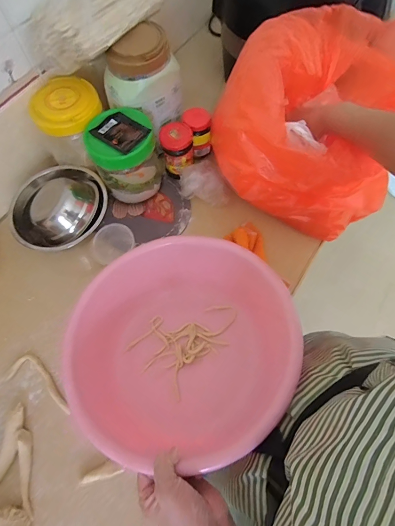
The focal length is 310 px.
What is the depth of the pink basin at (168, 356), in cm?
45.4
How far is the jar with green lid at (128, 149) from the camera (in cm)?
58.6
